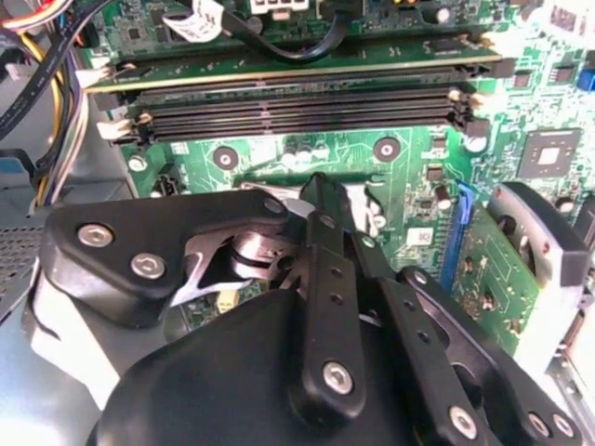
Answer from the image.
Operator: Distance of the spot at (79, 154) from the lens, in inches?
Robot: 7.5
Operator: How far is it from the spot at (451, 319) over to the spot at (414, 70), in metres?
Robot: 0.093
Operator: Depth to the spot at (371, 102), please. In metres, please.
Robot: 0.152
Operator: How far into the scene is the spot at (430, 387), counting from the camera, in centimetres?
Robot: 6.9
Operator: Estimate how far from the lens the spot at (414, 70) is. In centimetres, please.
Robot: 14.1
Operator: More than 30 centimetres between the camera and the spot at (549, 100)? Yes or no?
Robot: no
